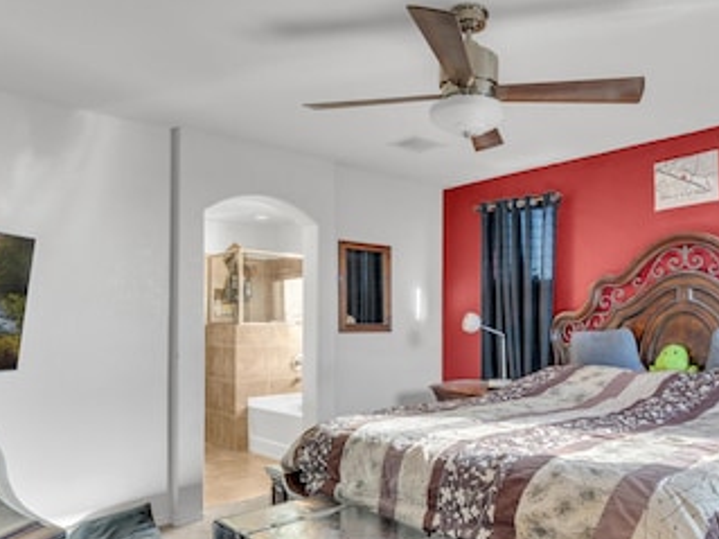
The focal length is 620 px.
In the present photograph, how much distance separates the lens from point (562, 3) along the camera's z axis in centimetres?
241

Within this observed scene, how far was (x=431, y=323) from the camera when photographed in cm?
559

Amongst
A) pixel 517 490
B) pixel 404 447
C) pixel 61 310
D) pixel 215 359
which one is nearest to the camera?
pixel 517 490

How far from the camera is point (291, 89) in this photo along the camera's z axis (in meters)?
3.53

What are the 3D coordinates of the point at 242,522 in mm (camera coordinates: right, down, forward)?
(-415, 934, 2309)

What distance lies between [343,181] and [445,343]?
1.73m

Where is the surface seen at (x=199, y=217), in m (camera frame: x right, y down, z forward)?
(-1.00, -0.32, 4.39)

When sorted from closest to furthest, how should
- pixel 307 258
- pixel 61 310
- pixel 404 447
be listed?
pixel 404 447 → pixel 61 310 → pixel 307 258

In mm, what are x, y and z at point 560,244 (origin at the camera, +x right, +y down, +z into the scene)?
(1578, -195, 4640)

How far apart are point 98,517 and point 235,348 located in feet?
9.28

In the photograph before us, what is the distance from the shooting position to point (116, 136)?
422 cm

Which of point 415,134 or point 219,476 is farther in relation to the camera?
point 219,476

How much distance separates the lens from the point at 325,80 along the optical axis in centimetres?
336

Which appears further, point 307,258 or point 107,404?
point 307,258

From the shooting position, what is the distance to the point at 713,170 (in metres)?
3.69

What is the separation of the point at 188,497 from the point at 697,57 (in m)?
3.95

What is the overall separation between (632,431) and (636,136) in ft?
7.55

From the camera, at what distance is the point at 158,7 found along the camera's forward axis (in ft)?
9.02

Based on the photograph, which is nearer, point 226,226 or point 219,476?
point 219,476

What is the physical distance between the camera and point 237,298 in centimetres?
691

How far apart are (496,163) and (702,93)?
184cm

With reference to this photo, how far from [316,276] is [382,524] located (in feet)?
9.25

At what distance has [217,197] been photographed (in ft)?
14.7
